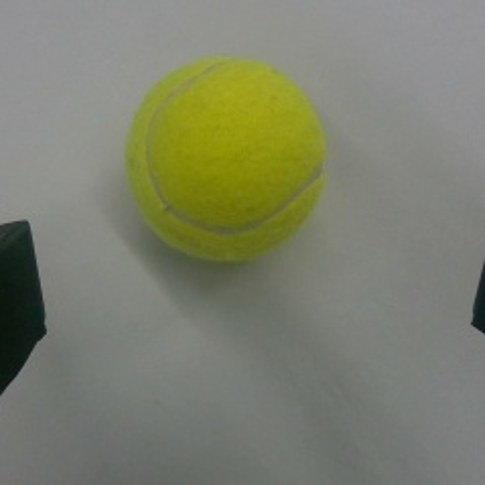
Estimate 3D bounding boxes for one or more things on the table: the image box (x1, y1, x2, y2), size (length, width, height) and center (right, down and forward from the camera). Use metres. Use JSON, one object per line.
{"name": "yellow tennis ball", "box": [126, 57, 325, 262], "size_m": [0.059, 0.051, 0.064], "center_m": [-0.006, -0.019, 0.148]}

